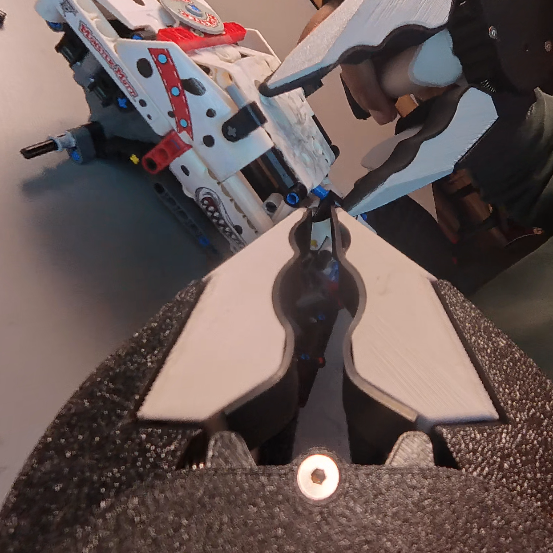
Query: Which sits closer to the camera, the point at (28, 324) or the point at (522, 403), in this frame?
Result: the point at (522, 403)
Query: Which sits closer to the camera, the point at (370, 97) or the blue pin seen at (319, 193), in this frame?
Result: the blue pin seen at (319, 193)
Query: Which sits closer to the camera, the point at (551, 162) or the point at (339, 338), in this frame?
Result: the point at (339, 338)
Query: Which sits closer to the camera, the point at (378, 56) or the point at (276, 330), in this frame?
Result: the point at (276, 330)
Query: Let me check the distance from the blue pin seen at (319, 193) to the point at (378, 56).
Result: 4.4 inches
